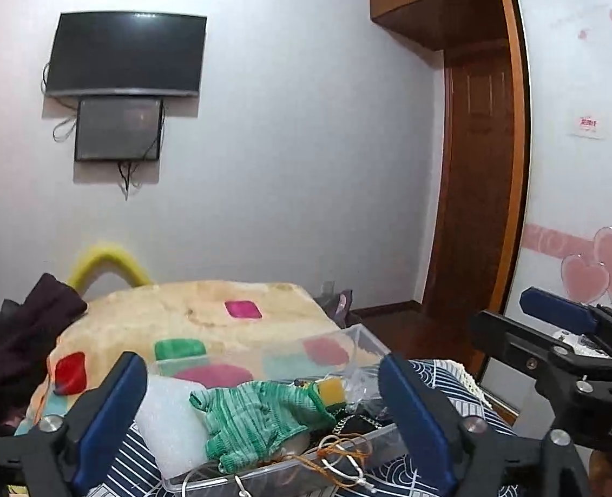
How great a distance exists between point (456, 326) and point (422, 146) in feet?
4.268

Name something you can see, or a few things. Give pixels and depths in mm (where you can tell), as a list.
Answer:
- yellow sponge (339, 389): 297 mm
- green knitted garment (263, 421): 229 mm
- cream blanket (209, 318): 781 mm
- clear plastic bin (296, 486)
- wardrobe (588, 134)

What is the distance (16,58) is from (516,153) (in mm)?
2272

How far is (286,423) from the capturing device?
243 mm

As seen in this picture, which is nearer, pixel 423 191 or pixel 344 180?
pixel 344 180

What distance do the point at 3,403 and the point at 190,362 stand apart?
0.546 metres

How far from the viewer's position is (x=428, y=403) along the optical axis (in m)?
0.090

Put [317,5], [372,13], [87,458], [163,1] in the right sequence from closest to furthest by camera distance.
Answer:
[87,458], [163,1], [317,5], [372,13]

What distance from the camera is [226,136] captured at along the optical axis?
61.34 inches

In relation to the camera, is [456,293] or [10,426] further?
[456,293]

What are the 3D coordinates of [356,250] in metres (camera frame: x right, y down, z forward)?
(0.325, 0.012, 2.131)

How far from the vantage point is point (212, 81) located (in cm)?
145.5

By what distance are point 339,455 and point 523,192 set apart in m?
1.362

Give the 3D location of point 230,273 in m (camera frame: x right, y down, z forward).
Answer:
(-0.400, 0.134, 1.731)

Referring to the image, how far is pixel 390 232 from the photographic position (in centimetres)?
225.6

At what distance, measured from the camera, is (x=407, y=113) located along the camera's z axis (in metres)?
2.120

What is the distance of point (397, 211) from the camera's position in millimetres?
2248

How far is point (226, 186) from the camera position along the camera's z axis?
5.302ft
